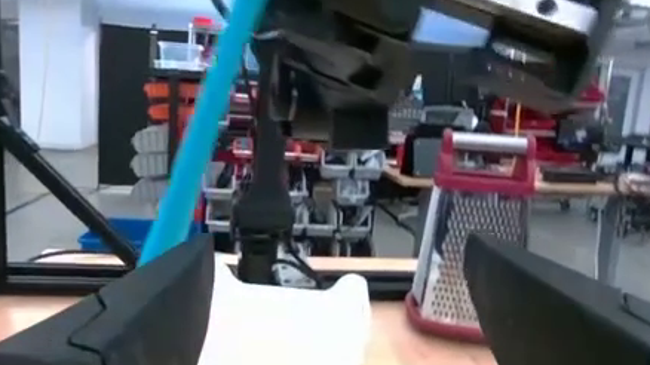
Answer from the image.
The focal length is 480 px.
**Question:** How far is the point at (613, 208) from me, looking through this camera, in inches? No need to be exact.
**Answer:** 117 in.

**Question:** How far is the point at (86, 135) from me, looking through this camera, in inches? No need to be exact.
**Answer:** 195 in.

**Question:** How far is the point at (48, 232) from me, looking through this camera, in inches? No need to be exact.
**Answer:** 126 in.

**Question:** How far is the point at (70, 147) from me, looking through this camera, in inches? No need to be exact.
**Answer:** 197 in.

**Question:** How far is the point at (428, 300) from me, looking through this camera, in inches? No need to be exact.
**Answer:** 24 in.

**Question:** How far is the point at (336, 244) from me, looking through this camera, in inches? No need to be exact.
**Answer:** 95 in.

